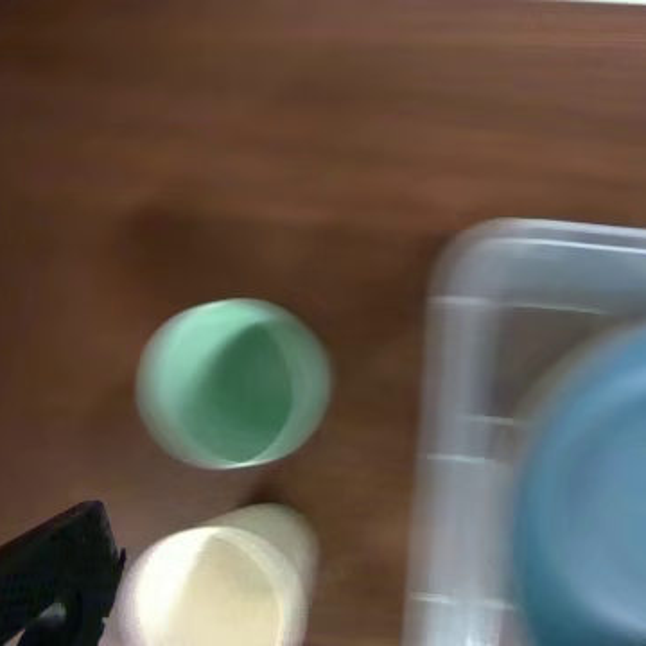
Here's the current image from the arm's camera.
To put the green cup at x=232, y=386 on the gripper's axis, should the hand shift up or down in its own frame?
down
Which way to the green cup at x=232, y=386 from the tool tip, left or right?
left
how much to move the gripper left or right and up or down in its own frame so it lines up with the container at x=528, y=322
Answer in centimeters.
right: 7.4 cm and down: 7.5 cm
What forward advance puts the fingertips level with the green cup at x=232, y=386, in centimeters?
22.5 cm
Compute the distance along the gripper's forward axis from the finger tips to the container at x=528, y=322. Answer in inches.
9.2 in
